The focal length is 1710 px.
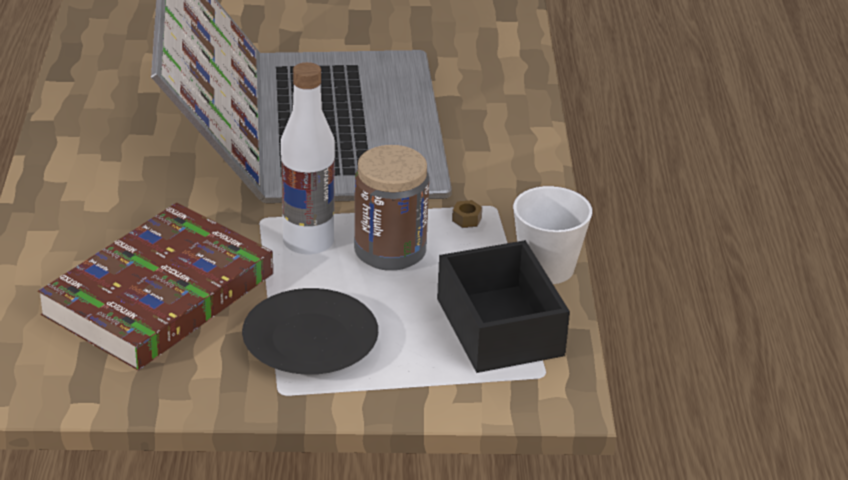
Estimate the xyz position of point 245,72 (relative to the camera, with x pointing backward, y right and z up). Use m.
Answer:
(-2.225, -0.233, 0.218)

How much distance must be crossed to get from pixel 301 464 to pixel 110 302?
2.559 ft

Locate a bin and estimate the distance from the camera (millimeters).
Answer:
(501, 296), 1925 millimeters

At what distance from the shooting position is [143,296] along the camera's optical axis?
185.5 cm

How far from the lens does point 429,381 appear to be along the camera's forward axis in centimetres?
180.8

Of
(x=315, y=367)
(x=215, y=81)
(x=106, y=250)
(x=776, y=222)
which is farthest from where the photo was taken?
(x=776, y=222)

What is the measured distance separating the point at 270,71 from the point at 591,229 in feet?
3.135

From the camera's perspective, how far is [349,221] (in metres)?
2.036

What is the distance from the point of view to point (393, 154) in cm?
193.0

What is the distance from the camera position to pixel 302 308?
188.9 cm

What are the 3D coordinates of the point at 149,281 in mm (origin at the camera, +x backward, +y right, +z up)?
(-1876, -302, -46)

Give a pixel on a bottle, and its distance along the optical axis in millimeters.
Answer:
[307,168], 1910 millimeters

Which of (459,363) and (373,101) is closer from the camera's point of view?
(459,363)

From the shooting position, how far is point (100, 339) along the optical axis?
1827 mm

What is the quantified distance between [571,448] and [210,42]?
2.444ft

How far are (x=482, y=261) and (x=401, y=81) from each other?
0.453 m

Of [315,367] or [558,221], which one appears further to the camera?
[558,221]

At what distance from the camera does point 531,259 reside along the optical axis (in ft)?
6.180

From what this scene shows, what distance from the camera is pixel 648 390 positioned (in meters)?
2.722
